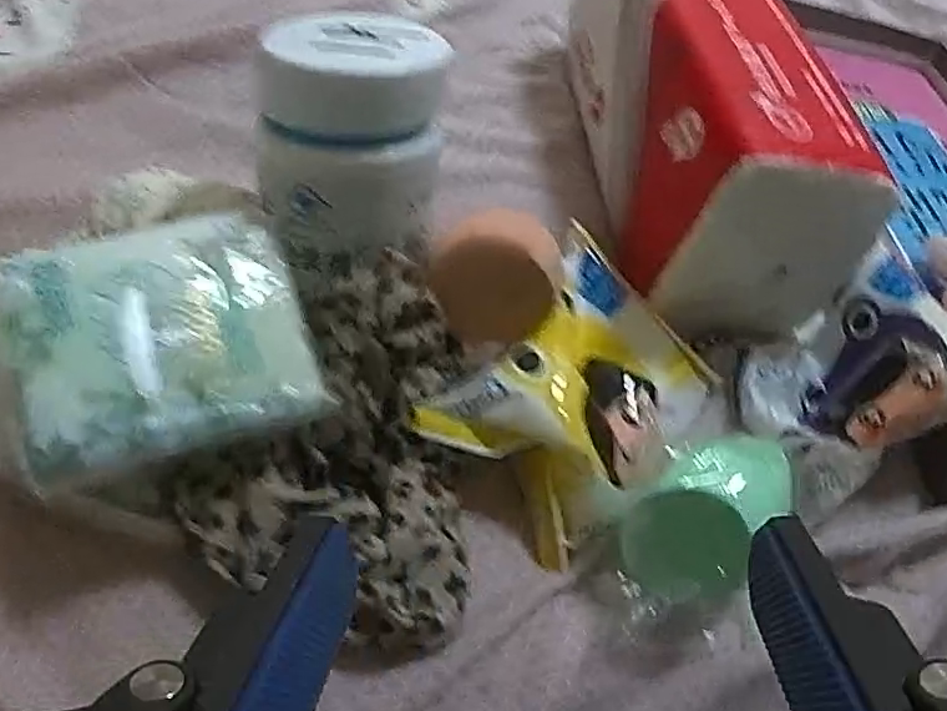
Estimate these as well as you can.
Q: For moving the green tissue pack to the leopard-print cloth near (383, 514), state the direction in the image: up or down.
A: down
Q: in this photo, which way does the white jar have to slide to end up at the green cup: right or left?
A: right
Q: Assuming the camera doesn't move, which way should the green tissue pack be pushed sideways so it sits in the horizontal centre of the image?
A: right
